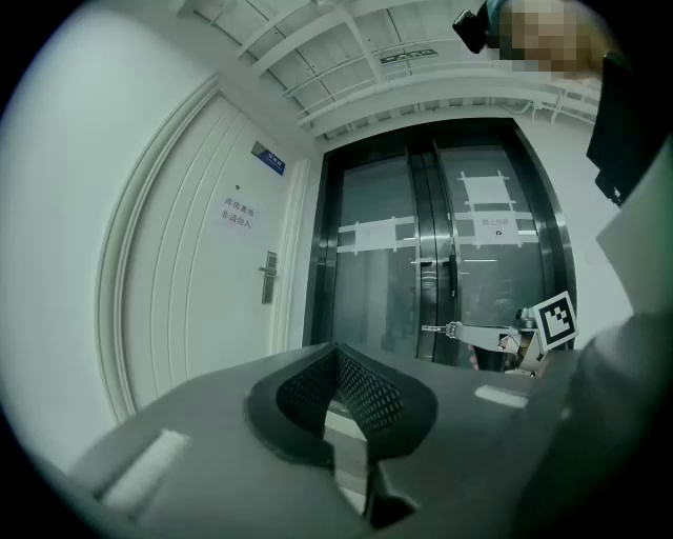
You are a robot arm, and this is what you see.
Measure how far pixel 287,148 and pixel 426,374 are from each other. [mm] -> Approx. 1450 mm.
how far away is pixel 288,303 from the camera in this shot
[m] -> Approx. 1.04 m.
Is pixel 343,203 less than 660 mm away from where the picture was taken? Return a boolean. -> False
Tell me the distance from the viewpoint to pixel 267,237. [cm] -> Approx. 96 cm.
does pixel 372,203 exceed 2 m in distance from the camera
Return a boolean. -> False
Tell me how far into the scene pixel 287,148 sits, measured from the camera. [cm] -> Approx. 105 cm.
